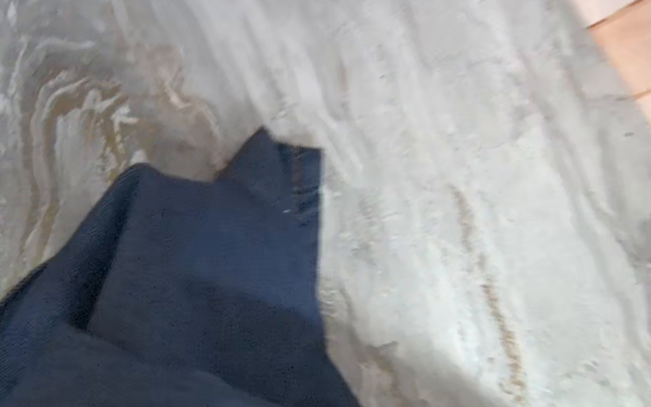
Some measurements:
What's the camera depth reading for the point at (563, 193)? [inches]
Answer:
13.0 inches
the camera and the point at (193, 134) less than 20 inches apart?
Answer:
yes
I'd like to know the distance between the point at (23, 213) and the point at (563, 193). [inches]
Answer:
11.9 inches
The point at (557, 332) is it farther from camera than the point at (163, 101)?
Answer:
yes
What depth does the camera see the point at (23, 213) at? [inches]
Answer:
6.7 inches
What's the z-distance of the point at (358, 186) from the camera? [inches]
Answer:
9.8 inches
what is distance of the point at (355, 99) to the camera
[inches]
Answer:
10.1 inches
How far off is the point at (193, 134) from the point at (163, 101)? [inches]
Answer:
0.7 inches
